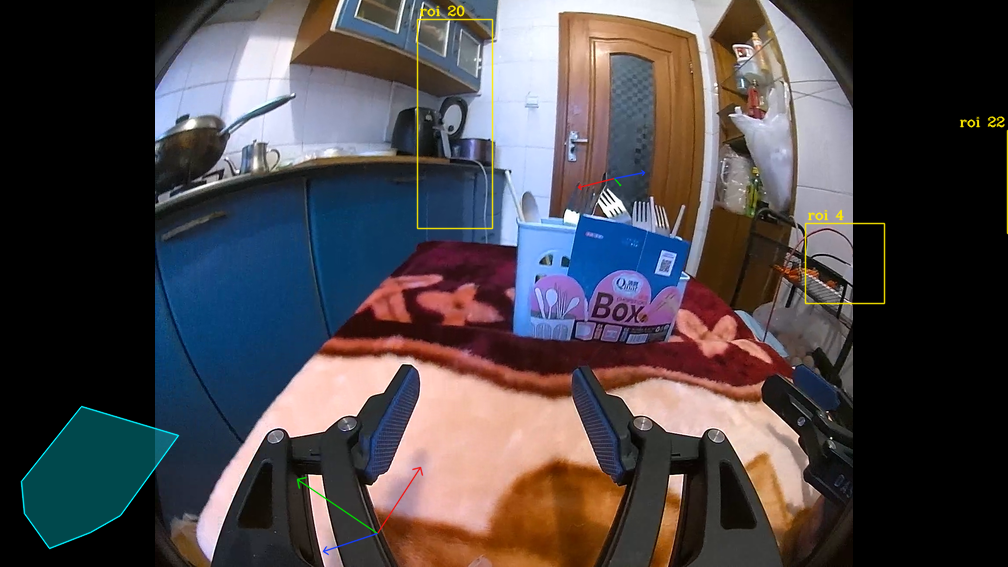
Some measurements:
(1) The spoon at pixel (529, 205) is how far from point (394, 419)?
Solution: Approx. 237 millimetres.
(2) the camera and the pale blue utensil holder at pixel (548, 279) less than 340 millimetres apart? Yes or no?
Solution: Yes.
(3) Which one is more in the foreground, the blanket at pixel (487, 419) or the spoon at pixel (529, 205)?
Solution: The blanket.
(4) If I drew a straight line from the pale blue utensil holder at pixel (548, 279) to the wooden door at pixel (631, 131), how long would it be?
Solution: Approx. 1423 millimetres.
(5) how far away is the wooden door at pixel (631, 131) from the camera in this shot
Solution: Approx. 1121 millimetres.
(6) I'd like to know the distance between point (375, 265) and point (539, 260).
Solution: Approx. 636 millimetres.
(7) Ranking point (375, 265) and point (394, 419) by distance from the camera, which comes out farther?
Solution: Point (375, 265).
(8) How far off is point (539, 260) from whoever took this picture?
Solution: Approx. 236 millimetres.
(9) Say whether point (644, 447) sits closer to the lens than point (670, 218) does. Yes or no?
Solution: Yes.
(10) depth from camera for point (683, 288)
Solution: Approx. 238 millimetres.
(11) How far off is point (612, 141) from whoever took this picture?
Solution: Approx. 1184 millimetres.
